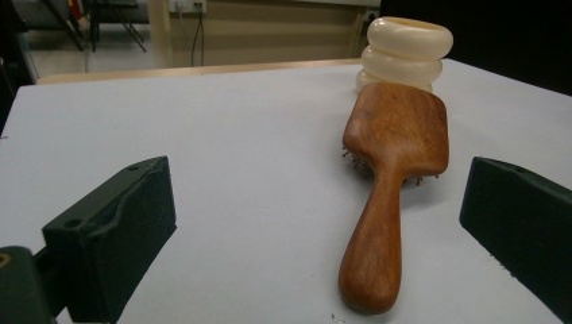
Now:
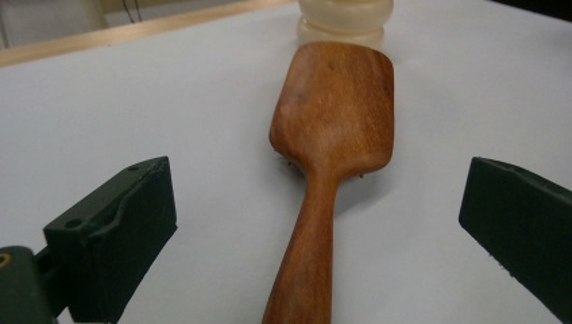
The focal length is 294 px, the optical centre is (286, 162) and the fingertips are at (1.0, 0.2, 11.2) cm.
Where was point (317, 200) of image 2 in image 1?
[386, 183]
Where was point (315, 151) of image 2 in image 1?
[383, 151]
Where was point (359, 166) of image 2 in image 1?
[421, 167]
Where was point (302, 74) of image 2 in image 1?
[370, 101]
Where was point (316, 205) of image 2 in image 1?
[386, 187]
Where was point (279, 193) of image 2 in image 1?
[347, 188]
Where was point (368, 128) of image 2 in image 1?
[428, 142]
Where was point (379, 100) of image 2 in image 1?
[436, 125]
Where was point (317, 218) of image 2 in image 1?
[388, 195]
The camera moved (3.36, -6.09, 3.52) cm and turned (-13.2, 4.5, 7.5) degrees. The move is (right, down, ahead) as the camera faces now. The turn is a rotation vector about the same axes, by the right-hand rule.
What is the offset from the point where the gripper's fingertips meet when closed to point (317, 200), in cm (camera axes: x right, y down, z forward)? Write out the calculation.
Match in image 1: (386, 183)
Lens distortion: small
With the camera's turn undone = (386, 183) rotated by (13.2, -4.5, -7.5) degrees = (360, 104)
Disparity in y = 104 − 200 = -96 px
Pixels from centre = 104 − 162 = -58 px
Depth = (focal length × move down − pixels from centre × move ahead) ÷ disparity = (294 × (-6.09) − (-58) × 3.52) ÷ (-96) = (-1790.46 − (-204.16)) ÷ (-96) = -1586.3 ÷ (-96) = 16.5 cm
Right of the camera = (x − centre x) × depth ÷ focal length = (317 − 286) × 16.5 ÷ 294 = 1.7 cm
Down from the camera = (y − centre y) × depth ÷ focal length = (200 − 162) × 16.5 ÷ 294 = 2.1 cm
Offset = (right, down, depth) − fingertips = (1.7, 2.1, 16.5) − (1.0, 0.2, 11.2) = (0.7, 1.9, 5.3) cm
Between the fingers? no
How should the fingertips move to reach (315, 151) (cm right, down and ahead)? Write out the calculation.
Match in image 1: (383, 151)
Lens distortion: small
With the camera's turn undone = (383, 151) rotated by (13.2, -4.5, -7.5) degrees = (355, 71)
Disparity in y = 71 − 151 = -80 px
Pixels from centre = 71 − 162 = -91 px
Depth = (focal length × move down − pixels from centre × move ahead) ÷ disparity = (294 × (-6.09) − (-91) × 3.52) ÷ (-80) = (-1790.46 − (-320.32)) ÷ (-80) = -1470.14 ÷ (-80) = 18.4 cm
Right of the camera = (x − centre x) × depth ÷ focal length = (315 − 286) × 18.4 ÷ 294 = 1.8 cm
Down from the camera = (y − centre y) × depth ÷ focal length = (151 − 162) × 18.4 ÷ 294 = -0.7 cm
Offset = (right, down, depth) − fingertips = (1.8, -0.7, 18.4) − (1.0, 0.2, 11.2) = (0.8, -0.9, 7.2) cm
Between the fingers? no
